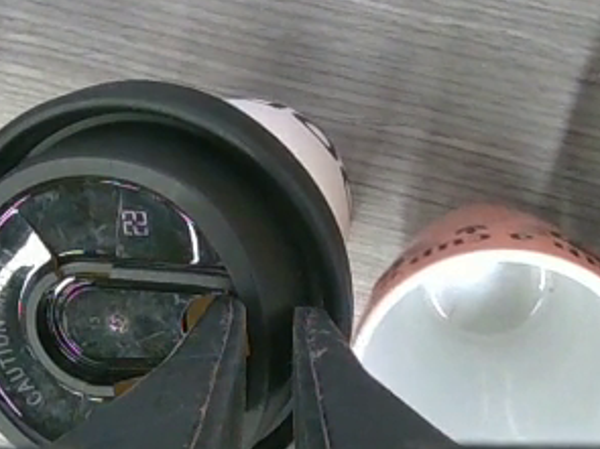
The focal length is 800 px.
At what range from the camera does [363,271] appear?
0.264 metres

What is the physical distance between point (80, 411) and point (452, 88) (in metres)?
0.149

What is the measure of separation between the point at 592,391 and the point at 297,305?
0.085 m

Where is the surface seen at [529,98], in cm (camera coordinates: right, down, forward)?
(6.9, -3.8, 24.1)

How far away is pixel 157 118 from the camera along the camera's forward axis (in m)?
0.147

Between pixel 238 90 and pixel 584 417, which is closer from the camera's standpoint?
pixel 584 417

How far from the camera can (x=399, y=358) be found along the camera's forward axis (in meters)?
0.217

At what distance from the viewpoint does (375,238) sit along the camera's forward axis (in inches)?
10.26

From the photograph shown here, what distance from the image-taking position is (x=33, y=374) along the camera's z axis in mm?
156

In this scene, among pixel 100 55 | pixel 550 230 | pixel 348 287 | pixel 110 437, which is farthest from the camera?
pixel 100 55

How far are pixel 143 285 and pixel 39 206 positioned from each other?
2.4 centimetres

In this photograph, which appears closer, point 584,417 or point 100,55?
point 584,417

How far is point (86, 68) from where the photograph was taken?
0.867ft

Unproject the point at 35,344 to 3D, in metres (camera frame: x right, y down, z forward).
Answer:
(-0.051, 0.023, 0.151)

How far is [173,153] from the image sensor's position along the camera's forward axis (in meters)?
0.140

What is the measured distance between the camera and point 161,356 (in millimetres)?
152

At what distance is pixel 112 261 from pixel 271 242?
0.029 metres

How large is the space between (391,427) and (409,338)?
152 mm

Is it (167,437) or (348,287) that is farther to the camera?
(348,287)

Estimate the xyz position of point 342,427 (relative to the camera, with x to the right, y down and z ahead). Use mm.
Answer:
(5, 22, 87)

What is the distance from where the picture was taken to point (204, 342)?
11.9cm

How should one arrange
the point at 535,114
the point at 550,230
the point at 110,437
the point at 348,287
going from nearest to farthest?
1. the point at 110,437
2. the point at 348,287
3. the point at 550,230
4. the point at 535,114

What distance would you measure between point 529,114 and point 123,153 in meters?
0.146
